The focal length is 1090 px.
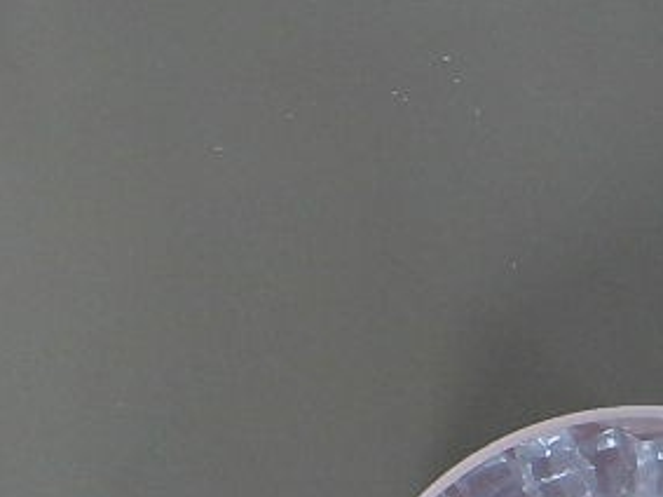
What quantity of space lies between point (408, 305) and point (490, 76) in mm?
98

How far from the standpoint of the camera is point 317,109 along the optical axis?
0.440 m

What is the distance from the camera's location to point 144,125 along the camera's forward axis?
438 millimetres

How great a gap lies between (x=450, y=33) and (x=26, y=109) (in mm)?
176

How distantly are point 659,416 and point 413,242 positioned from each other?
0.132 metres

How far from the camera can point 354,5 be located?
1.450ft

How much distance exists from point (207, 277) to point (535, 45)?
161mm

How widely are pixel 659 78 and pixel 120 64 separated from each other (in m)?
0.216

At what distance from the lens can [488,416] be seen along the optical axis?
43.7 centimetres

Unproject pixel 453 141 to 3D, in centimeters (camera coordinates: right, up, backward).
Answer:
(4.8, 4.3, -44.1)

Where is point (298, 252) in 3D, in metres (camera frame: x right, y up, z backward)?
(-0.013, -0.001, -0.438)

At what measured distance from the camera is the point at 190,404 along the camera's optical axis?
0.435 meters

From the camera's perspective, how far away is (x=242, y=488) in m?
0.434

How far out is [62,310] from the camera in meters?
0.435

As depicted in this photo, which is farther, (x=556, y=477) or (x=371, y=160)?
(x=371, y=160)

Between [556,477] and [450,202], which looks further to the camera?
[450,202]

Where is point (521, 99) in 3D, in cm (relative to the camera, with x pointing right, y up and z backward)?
(7.5, 6.0, -44.2)

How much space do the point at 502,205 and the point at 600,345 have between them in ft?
0.216

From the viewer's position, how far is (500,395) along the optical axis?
0.438 meters

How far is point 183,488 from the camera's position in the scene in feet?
1.423
